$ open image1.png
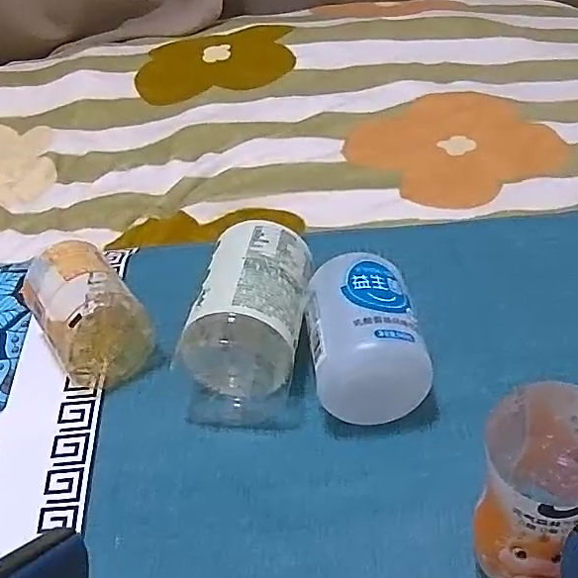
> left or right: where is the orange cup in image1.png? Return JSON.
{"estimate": "right"}
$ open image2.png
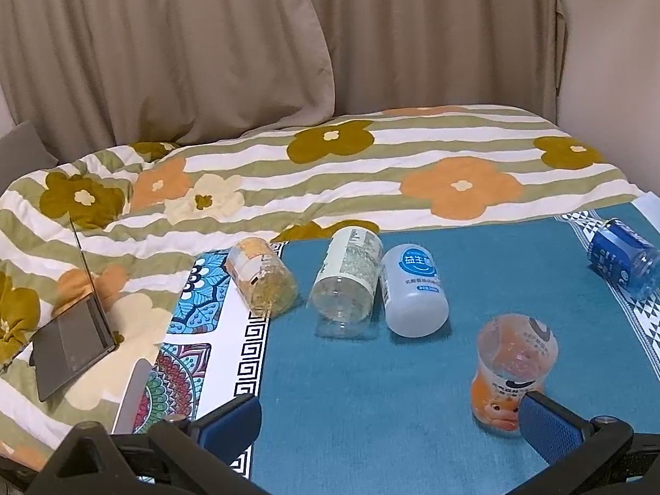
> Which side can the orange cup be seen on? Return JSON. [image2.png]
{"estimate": "right"}
